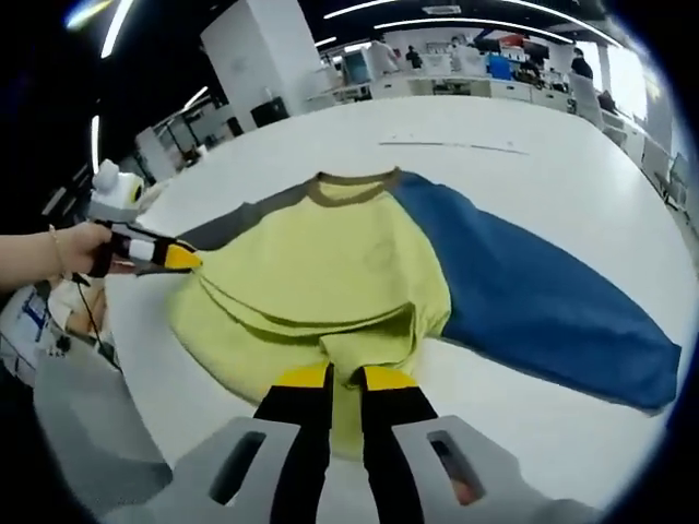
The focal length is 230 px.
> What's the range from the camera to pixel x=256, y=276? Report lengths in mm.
Close to 227 mm.
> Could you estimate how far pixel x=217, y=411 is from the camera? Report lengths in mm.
It's 140 mm away.
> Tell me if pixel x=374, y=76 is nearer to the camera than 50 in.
No
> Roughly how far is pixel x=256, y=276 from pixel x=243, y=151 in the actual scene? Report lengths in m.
Around 0.777 m, point to point.
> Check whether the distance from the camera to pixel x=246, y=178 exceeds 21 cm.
Yes
